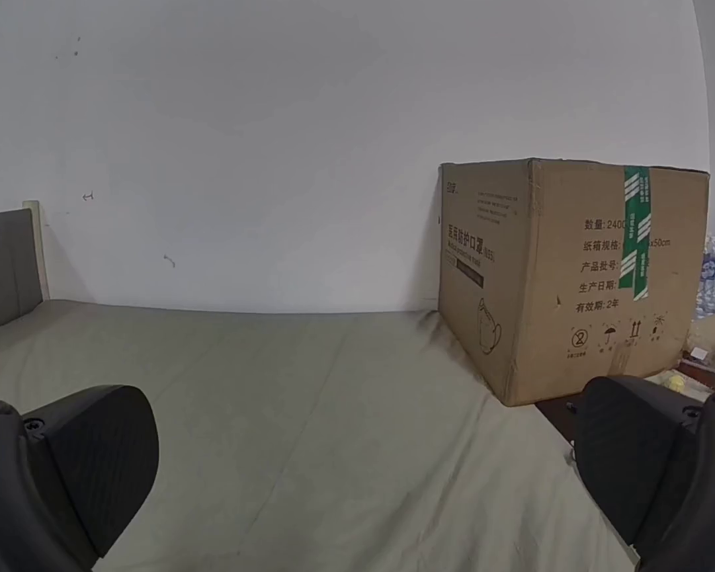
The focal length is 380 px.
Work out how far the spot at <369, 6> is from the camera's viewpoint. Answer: around 100.2cm
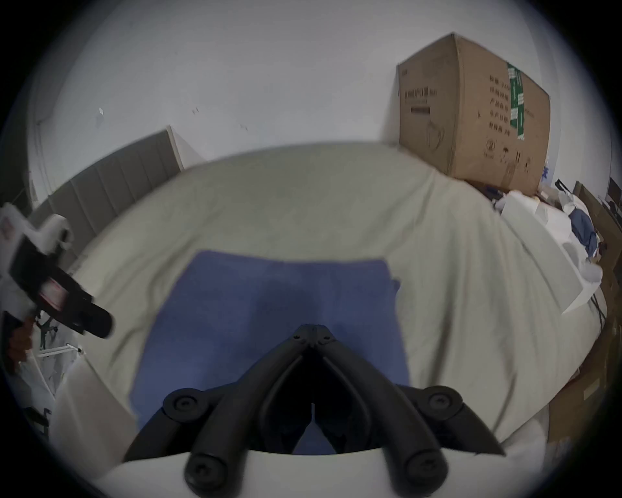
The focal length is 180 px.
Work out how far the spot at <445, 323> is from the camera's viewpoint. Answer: around 13.8cm
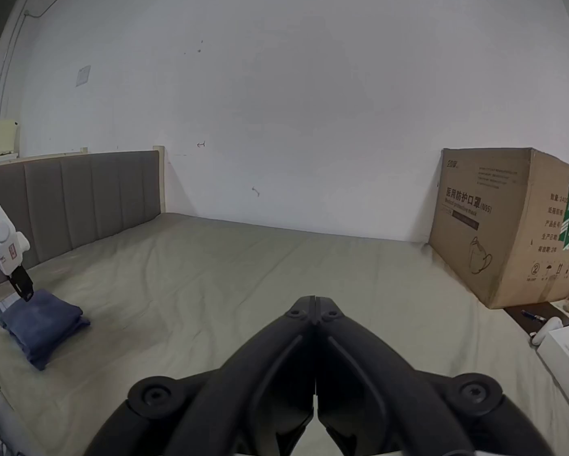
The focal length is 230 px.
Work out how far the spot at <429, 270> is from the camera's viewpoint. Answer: around 75.5cm
